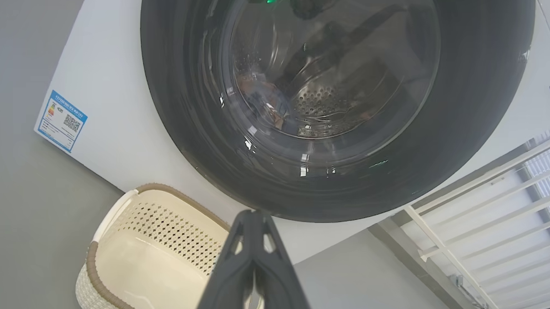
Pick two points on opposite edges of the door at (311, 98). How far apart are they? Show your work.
True span ≈ 45.2 cm
Edge pixels: (152, 98), (512, 98)
Span in pixels = 512 − 152 = 360 px
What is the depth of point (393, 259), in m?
1.447
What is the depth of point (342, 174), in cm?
42.1
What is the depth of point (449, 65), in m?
0.318
